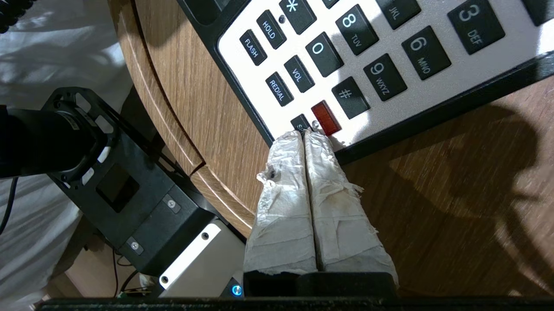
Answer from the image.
Comparing the keypad near (389, 42) with the red key near (325, 118), the nearer to the camera is the keypad.
Comparing the small black key near (299, 123) with point (140, 37), the nearer to the camera is the small black key near (299, 123).
Comparing point (160, 106) with point (460, 22), the nearer to the camera is point (460, 22).
Comparing point (286, 73) with point (37, 273), the nearer to the camera is point (286, 73).
Comparing point (384, 229) with point (382, 124), the nearer to the camera is point (382, 124).
The actual distance between the small black key near (299, 123) and point (37, 273) is close to 134.3 centimetres.
The real-world distance between the red key near (325, 118) and point (160, 106) is approximately 13.8 centimetres.
